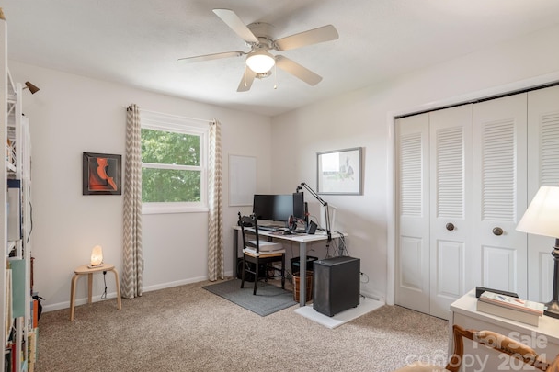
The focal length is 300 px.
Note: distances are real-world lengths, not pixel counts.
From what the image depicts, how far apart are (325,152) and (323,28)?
7.47ft

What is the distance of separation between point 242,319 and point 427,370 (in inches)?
74.2

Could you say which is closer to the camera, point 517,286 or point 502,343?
point 502,343

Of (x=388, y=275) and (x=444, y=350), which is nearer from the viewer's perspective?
(x=444, y=350)

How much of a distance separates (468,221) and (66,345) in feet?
11.6

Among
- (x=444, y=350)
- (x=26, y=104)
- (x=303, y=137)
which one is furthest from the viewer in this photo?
(x=303, y=137)

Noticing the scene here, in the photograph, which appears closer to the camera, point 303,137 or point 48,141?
point 48,141

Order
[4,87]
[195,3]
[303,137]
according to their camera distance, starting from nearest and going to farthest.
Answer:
[4,87] → [195,3] → [303,137]

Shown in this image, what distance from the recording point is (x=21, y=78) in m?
2.84

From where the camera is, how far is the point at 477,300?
5.44ft

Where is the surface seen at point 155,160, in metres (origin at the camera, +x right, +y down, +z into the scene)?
(-1.59, -0.33, 3.84)

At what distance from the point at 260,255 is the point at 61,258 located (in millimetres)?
2107

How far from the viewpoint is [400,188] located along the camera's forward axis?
3.26m

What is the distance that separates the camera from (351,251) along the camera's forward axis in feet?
12.1

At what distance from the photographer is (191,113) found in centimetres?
405

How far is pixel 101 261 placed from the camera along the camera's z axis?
3.13 m

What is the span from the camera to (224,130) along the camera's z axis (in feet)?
14.3

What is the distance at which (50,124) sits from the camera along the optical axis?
9.85ft

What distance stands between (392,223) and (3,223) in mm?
3130

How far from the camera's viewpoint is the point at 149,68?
2.96 metres

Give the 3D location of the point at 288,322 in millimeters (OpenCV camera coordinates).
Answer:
(81, 1282, 2795)

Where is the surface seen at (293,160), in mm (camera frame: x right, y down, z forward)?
(211, -382, 4494)

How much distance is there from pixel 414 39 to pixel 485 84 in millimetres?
781
